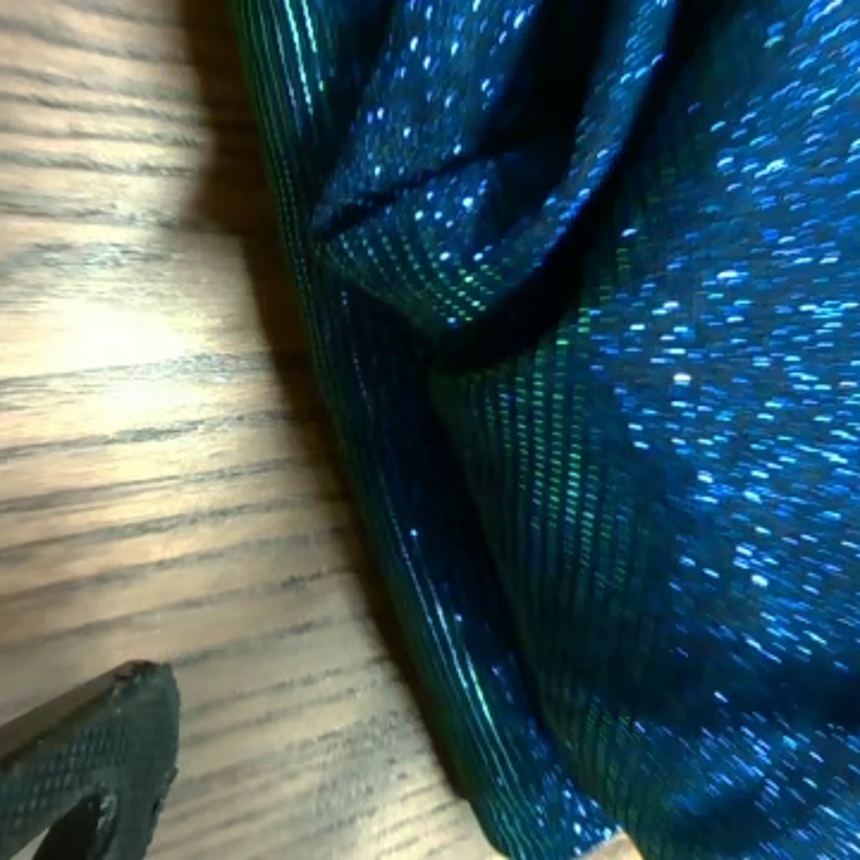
The arm's lateral step to align the jaws with the fabric at (693, 228) is 0.02 m to the right.
Along where the gripper points, the separation between its tips and the fabric at (693, 228) is 0.02 m.
According to the wrist camera, the fabric at (693, 228) sits relative to the claw's center line at 0.05 m up.
